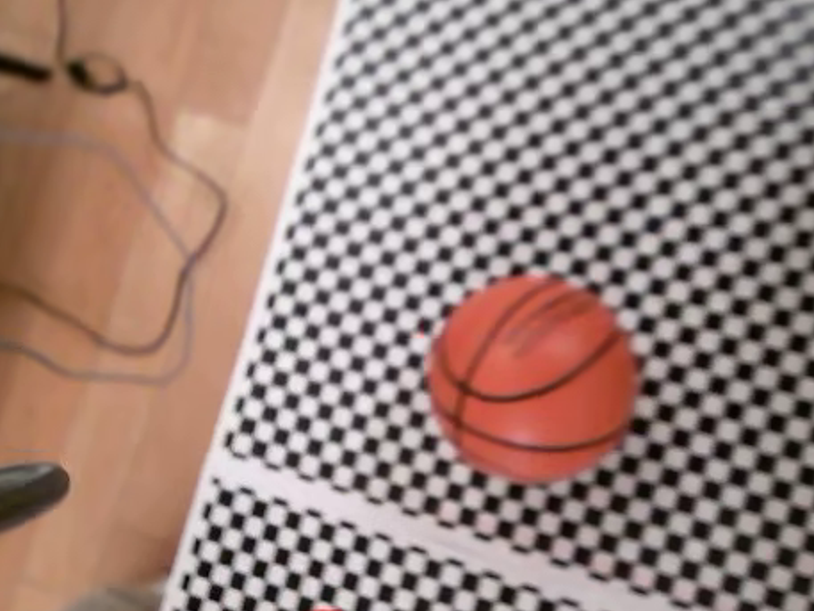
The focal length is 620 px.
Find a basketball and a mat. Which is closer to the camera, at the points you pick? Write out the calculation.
Basketball: pixel (533, 378), depth: about 15.6 cm
Mat: pixel (781, 152), depth: about 20.9 cm
Depths: 15.6 < 20.9
Closer: basketball
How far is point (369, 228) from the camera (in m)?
0.23
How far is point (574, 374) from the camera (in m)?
0.16
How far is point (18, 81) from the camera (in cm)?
82.9
